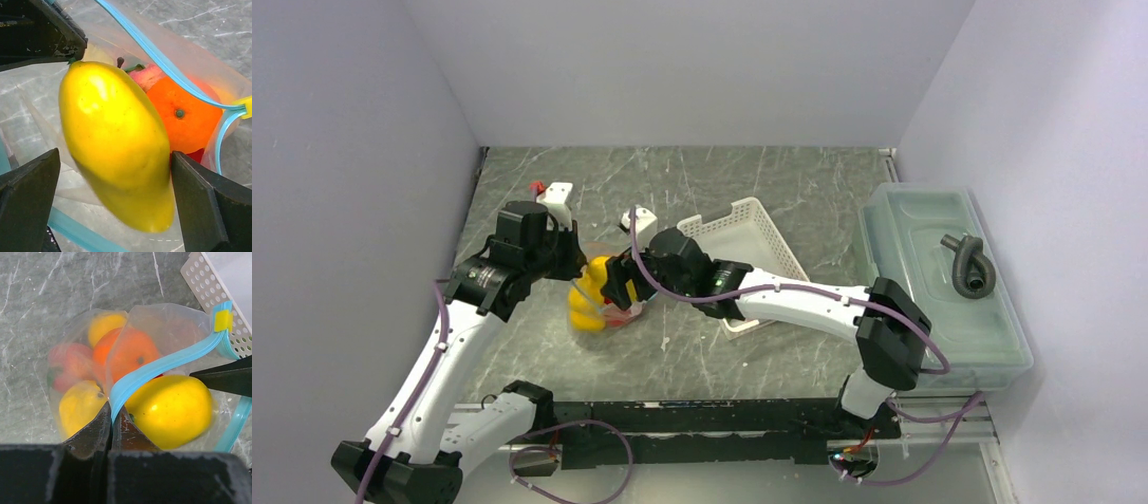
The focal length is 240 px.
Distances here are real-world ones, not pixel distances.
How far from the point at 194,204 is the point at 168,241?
224 mm

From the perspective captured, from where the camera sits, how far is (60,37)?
120 millimetres

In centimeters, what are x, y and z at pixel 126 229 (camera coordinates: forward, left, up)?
(31.1, -0.1, -13.7)

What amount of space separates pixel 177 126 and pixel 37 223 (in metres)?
0.131

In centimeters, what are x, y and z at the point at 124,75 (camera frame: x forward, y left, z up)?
(13.4, 0.1, 2.9)

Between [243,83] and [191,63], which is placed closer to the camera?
[243,83]

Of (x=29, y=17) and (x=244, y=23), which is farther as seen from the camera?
(x=244, y=23)

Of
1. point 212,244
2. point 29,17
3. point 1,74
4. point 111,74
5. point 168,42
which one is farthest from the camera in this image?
point 1,74

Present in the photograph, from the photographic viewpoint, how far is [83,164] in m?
0.136

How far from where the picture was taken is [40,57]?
12.4cm

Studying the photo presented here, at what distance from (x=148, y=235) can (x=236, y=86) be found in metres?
0.228

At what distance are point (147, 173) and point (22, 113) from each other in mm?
346

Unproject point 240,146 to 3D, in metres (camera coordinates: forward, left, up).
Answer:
(0.297, -0.145, -0.026)

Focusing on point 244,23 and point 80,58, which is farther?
point 244,23

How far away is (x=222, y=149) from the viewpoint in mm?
303

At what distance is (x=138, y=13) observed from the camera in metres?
0.395

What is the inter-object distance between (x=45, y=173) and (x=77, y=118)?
0.033m

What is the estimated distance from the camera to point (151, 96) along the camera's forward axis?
209 millimetres

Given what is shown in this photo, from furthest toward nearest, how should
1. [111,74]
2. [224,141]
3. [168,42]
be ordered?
1. [168,42]
2. [224,141]
3. [111,74]

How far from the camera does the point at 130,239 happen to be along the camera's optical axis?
1.007 feet

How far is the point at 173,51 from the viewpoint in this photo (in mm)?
358

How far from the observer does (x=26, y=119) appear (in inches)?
16.04

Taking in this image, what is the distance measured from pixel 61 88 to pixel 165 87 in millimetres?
102
